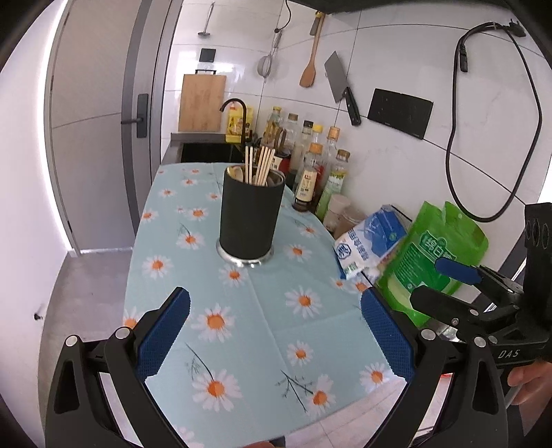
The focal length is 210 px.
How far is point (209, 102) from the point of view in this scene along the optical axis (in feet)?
3.407

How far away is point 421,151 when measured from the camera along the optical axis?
0.341m

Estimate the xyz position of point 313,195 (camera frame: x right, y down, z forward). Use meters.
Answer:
(0.107, -0.101, 0.615)

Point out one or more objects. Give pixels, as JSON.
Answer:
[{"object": "grey floor", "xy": [90, 289]}]

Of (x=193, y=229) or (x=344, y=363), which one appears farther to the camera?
(x=193, y=229)

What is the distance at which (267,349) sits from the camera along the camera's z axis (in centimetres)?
26.8

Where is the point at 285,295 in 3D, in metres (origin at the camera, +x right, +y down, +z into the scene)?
(0.014, 0.113, 0.360)

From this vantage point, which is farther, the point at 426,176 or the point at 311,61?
the point at 311,61

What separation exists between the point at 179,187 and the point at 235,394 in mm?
586

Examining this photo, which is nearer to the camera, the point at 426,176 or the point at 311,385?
the point at 311,385

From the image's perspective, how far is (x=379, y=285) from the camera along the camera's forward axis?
1.352 ft

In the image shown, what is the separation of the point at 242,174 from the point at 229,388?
355mm

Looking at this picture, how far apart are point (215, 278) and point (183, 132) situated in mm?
1087

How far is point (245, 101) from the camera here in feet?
3.701

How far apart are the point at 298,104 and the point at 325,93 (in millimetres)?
182

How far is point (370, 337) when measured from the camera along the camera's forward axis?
0.999 ft

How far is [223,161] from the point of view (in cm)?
122.2

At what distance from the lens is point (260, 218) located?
35.2cm
